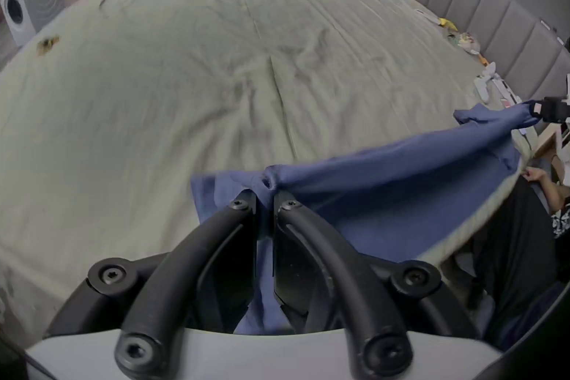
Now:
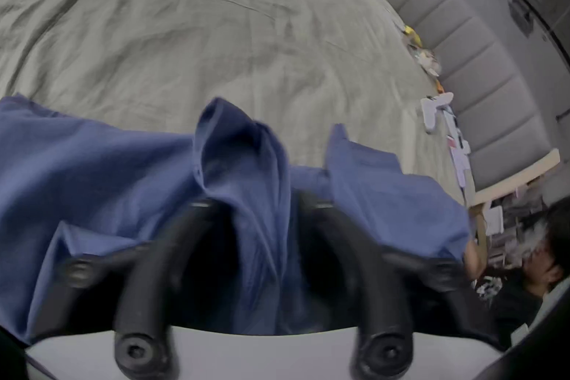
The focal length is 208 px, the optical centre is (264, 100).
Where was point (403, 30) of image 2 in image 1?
[440, 24]
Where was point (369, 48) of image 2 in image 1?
[429, 60]
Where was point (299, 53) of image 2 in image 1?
[403, 88]
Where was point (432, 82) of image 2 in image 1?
[477, 59]
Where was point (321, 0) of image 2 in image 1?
[386, 37]
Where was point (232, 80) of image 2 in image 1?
[390, 117]
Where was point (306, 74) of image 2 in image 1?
[412, 99]
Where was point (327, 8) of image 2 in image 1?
[393, 43]
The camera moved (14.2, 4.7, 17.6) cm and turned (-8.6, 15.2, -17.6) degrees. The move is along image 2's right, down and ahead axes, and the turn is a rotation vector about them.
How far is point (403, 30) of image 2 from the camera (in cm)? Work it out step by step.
Match in image 1: (440, 24)
Lens distortion: too large to triangulate
Depth by eye ≈ 74.8 cm
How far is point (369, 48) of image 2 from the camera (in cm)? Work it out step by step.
Match in image 1: (429, 60)
Lens distortion: too large to triangulate
Depth by eye ≈ 40.7 cm
